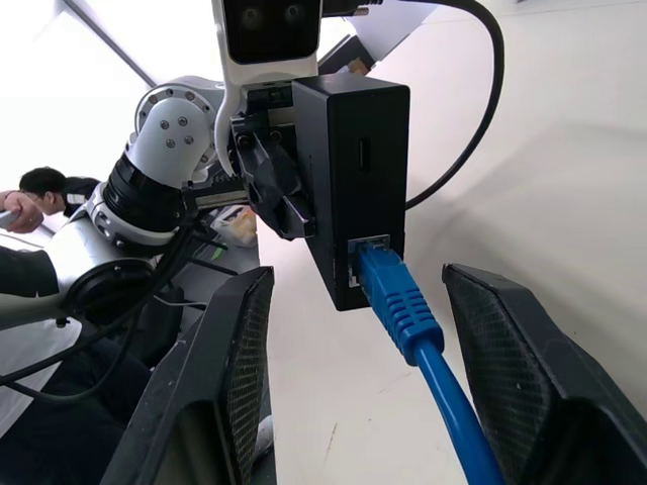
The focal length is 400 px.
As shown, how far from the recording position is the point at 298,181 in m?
0.135

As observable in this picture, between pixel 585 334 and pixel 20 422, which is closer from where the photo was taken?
pixel 585 334

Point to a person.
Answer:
(39, 186)

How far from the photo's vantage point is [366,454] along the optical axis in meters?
0.198

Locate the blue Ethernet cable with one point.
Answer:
(403, 304)

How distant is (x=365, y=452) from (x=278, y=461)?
0.202ft

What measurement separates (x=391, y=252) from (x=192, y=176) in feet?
0.606

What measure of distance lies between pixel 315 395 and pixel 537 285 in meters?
0.142

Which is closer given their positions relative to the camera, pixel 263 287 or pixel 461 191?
pixel 263 287

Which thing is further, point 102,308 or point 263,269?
point 102,308

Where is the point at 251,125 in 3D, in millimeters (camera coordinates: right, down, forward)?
(-29, -51, 173)

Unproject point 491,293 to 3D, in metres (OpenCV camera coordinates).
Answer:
(0.034, 0.010, 0.078)

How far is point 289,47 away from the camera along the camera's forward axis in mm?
168

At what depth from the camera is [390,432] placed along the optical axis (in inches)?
7.77

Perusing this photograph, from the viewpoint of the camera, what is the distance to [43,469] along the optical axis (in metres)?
0.812

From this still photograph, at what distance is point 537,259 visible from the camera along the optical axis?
0.209 m

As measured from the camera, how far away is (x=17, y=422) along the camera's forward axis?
2.641 feet

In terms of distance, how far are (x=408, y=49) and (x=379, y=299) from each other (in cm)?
56.0

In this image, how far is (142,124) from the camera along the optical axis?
9.43 inches
